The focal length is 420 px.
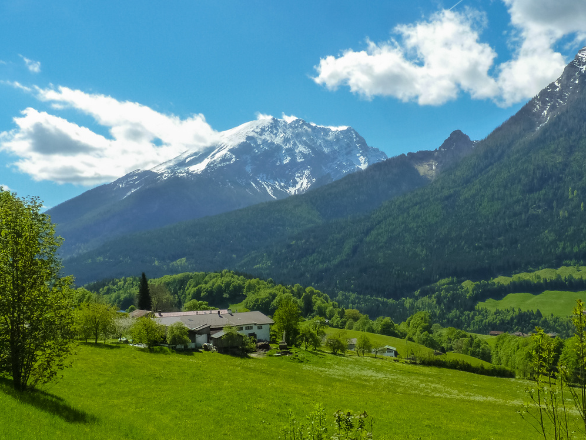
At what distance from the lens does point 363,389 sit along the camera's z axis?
5861 centimetres

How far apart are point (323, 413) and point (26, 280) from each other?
2084 cm

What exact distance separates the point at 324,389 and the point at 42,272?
4021cm

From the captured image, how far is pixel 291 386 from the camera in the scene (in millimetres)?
53777

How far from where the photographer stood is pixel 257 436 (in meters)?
29.6

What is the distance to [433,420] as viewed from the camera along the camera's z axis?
1575 inches

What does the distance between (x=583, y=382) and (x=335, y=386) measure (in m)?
56.4

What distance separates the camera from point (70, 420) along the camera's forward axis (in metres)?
23.0

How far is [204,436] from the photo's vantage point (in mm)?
28061

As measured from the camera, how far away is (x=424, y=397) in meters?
56.1

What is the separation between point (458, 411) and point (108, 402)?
36.9 metres

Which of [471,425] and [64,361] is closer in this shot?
[471,425]

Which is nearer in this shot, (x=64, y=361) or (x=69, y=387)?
(x=69, y=387)

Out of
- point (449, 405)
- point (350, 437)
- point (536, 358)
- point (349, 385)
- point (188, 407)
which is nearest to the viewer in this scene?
point (536, 358)

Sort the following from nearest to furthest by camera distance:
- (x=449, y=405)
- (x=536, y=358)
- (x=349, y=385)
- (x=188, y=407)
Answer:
(x=536, y=358) → (x=188, y=407) → (x=449, y=405) → (x=349, y=385)

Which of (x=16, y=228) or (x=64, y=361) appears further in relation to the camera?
(x=64, y=361)

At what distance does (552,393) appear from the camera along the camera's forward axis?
20.4ft

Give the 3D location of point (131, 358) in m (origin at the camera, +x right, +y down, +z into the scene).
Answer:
(-23.13, 20.28, 62.87)

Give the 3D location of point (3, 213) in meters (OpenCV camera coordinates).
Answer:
(-15.75, -0.26, 24.77)

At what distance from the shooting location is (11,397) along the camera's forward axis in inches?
866

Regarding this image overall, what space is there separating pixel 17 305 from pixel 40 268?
2203 millimetres

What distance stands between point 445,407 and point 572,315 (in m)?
50.6

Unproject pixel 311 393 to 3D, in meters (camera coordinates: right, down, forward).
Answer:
(2.46, 21.00, 50.02)
